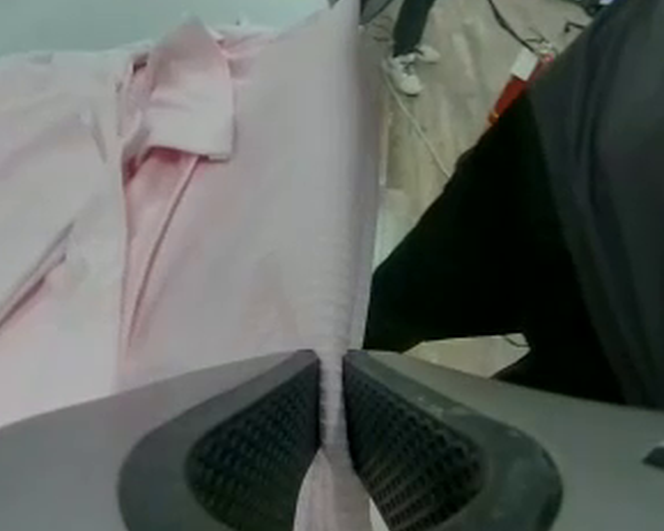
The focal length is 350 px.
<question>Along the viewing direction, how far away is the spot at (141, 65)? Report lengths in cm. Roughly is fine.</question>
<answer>29 centimetres</answer>
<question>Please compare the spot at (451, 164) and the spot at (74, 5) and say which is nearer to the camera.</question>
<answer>The spot at (74, 5)</answer>
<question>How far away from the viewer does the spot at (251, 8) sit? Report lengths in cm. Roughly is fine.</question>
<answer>39 centimetres</answer>
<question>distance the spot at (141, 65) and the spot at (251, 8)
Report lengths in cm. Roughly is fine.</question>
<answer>21 centimetres</answer>
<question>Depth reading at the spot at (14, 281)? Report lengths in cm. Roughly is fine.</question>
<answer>20 centimetres</answer>
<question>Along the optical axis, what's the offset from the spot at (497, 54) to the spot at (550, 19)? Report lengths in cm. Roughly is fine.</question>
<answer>46 centimetres</answer>
